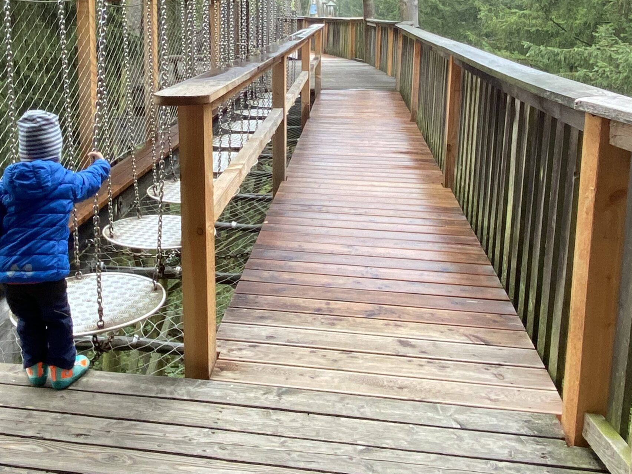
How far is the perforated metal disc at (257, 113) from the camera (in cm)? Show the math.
Edge pixels: (238, 112), (268, 114)
Actual span ≈ 24.7 cm
Apparent span = √((268 - 238)² + (114 - 112)²) = 30 px
Focal length ≈ 660 px
Depth = focal length · actual span / apparent span = 660 · 24.7 / 30 = 543.4 cm
